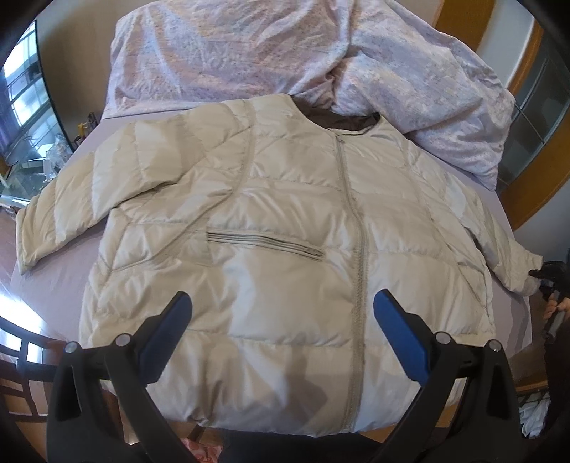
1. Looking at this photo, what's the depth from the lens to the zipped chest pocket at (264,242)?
21.1 centimetres
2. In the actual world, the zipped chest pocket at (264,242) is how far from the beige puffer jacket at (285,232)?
2.5 centimetres
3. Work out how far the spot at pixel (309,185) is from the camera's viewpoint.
27.7 centimetres
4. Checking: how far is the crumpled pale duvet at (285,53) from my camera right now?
34.3 centimetres
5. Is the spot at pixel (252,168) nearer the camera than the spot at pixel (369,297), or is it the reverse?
The spot at pixel (369,297)
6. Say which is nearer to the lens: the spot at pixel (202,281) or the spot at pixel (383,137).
The spot at pixel (202,281)
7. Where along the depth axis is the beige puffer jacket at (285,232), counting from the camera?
22.0 centimetres
